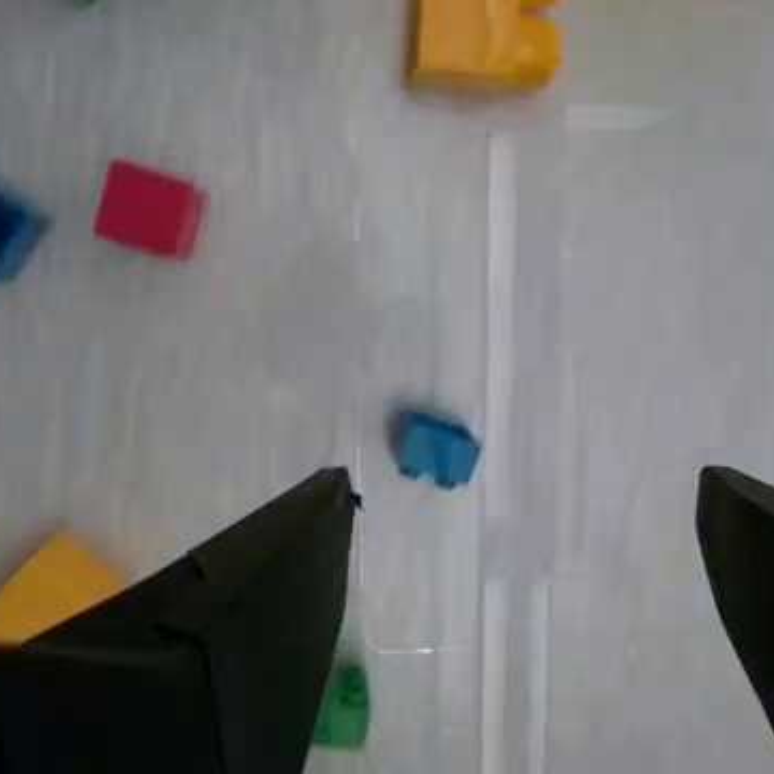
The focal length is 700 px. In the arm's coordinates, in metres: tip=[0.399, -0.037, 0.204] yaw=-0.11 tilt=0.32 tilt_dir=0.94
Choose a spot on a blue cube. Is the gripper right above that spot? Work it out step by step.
Blue cube: at (435, 448)
Spot straight below the gripper: (398, 388)
Error right in the picture ≈ 0.012 m
Error up in the picture ≈ -0.021 m
Picture right, in the arm's axes = (cos(yaw), sin(yaw)) = (cos(-0.11), sin(-0.11)) = (0.994, -0.110)
Picture up, in the arm's axes = (-sin(yaw), cos(yaw)) = (0.110, 0.994)
Move = error right × picture right + error up × picture up = 0.012 × (0.994, -0.110) + (-0.021) × (0.110, 0.994) = (0.010, -0.022) m
Target = tip + move = (0.399, -0.037) + (0.010, -0.022) = (0.409, -0.059) m
Length of the move = √(0.010² + (-0.022)²) = 0.024 m
Lined up (within 0.02 m)? 0.024 ≥ 0.02, so no
